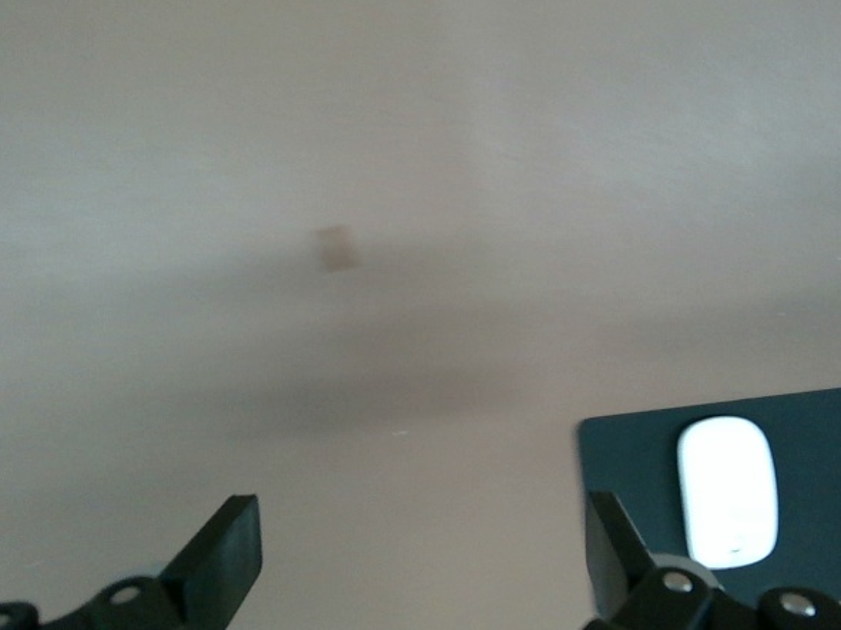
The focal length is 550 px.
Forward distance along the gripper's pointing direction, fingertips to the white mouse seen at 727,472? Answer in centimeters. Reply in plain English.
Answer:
Measured along the approach axis, the fingertips are short of the white mouse seen at 727,472 by 20.0 cm.
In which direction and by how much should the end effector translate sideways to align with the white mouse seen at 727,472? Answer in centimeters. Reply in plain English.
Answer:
Lining my fingers up with the white mouse seen at 727,472 takes a sideways move of 19.0 cm to the right.
